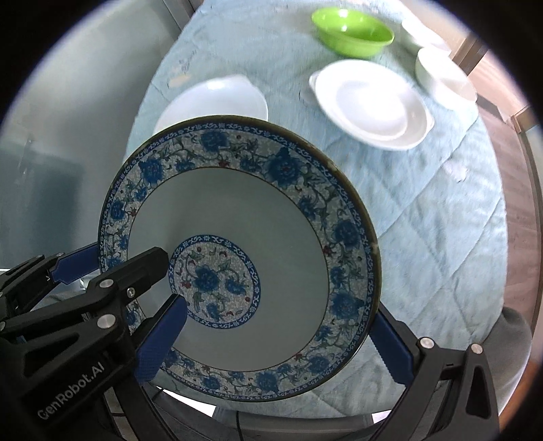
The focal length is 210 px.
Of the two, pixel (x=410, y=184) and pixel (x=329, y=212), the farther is pixel (x=410, y=184).
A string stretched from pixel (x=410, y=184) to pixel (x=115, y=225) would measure 10.8in.
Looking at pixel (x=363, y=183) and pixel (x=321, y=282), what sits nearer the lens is pixel (x=321, y=282).
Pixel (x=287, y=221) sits 4.0in from the camera.
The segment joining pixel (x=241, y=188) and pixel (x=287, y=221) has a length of 1.1in.
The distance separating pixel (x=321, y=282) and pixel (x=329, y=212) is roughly 1.4in.
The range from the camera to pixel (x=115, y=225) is 4.3in.
